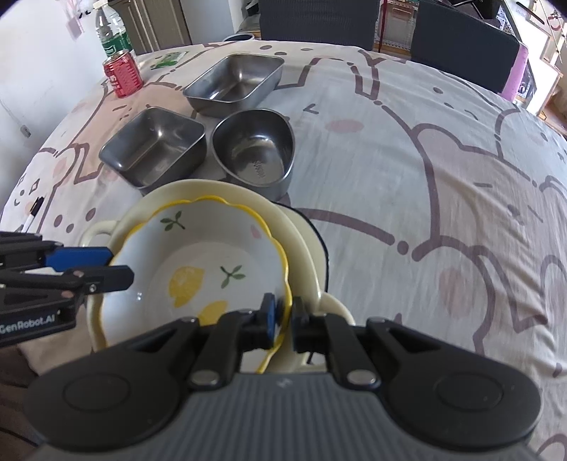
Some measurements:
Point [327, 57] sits 402 mm from the camera.
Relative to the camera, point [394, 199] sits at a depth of 262 mm.
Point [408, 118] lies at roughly 319 mm from the camera.
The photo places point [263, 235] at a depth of 162 mm.
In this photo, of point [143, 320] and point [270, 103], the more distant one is point [270, 103].
